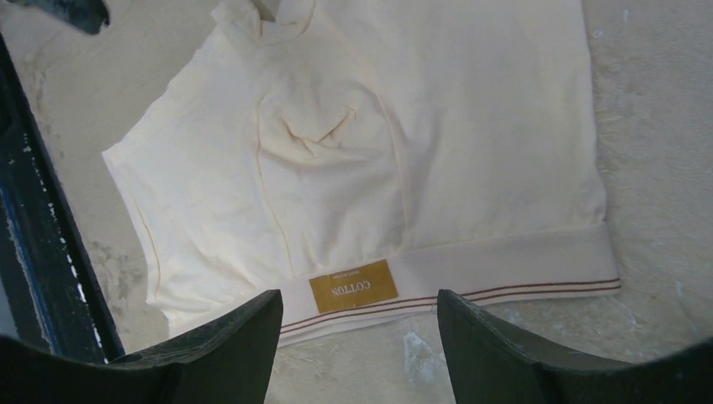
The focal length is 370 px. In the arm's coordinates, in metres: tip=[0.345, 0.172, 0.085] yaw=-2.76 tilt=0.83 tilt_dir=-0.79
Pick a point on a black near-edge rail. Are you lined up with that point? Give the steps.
Black near-edge rail: at (58, 305)
Spot straight below the gripper: (409, 268)
Offset right in the image ≈ -0.355 m
Offset up in the image ≈ -0.056 m
Image right, in the arm's axes = (cos(yaw), sin(yaw)) = (cos(-2.76), sin(-2.76)) = (-0.928, -0.372)
Image up, in the arm's axes = (-sin(yaw), cos(yaw)) = (0.372, -0.928)
Move = offset right × image right + offset up × image up = -0.355 × (-0.928, -0.372) + (-0.056) × (0.372, -0.928) = (0.309, 0.184) m
Target = tip + move = (0.345, 0.172) + (0.309, 0.184) = (0.654, 0.356) m
Length of the move = √(0.309² + 0.184²) = 0.360 m
Lined up (within 0.02 m)? 0.360 ≥ 0.02, so no
